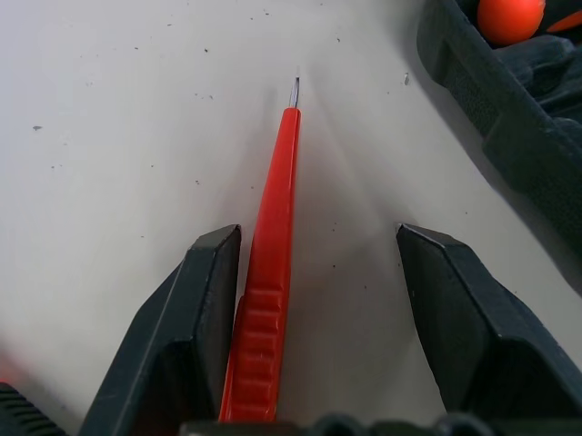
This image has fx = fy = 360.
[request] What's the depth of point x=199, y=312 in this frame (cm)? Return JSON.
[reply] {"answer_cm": 6.3}
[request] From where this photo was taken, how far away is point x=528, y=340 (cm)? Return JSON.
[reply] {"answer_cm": 5.9}
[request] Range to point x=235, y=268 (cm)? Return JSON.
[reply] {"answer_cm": 10.0}
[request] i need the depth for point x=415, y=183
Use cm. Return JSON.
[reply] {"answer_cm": 10.7}
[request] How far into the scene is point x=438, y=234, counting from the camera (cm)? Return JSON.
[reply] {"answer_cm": 9.1}
